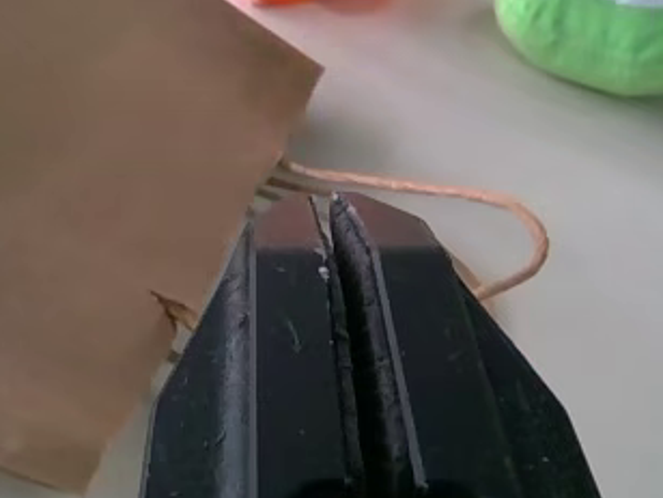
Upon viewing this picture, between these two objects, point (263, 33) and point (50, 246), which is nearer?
point (50, 246)

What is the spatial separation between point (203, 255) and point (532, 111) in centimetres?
17.7

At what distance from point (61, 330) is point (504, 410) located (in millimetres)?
173

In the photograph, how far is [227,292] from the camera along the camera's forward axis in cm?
7.5

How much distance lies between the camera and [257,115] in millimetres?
303

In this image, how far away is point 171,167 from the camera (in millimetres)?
270

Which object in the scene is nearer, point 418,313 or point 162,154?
point 418,313

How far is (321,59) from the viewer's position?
36.5 centimetres

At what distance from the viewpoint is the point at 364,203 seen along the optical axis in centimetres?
8.7

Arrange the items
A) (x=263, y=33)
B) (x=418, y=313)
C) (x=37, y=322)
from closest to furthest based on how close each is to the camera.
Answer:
(x=418, y=313) < (x=37, y=322) < (x=263, y=33)

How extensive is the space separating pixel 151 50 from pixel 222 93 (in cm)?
3.0

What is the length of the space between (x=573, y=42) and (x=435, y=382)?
0.320 metres

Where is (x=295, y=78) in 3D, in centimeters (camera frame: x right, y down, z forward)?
(-1.4, -6.5, 32.3)

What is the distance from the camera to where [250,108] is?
30.2 cm

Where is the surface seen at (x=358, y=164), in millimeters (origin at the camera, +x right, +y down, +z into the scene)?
(10, -32, 325)

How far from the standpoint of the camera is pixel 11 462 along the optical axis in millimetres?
199

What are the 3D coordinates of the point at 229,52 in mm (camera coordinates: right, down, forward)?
(-38, -74, 313)

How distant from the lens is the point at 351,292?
7.8 centimetres

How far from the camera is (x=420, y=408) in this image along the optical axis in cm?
6.4

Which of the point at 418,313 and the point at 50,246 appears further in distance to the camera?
the point at 50,246

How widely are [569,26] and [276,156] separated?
14.6 centimetres

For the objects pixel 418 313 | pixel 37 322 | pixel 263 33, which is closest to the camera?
pixel 418 313
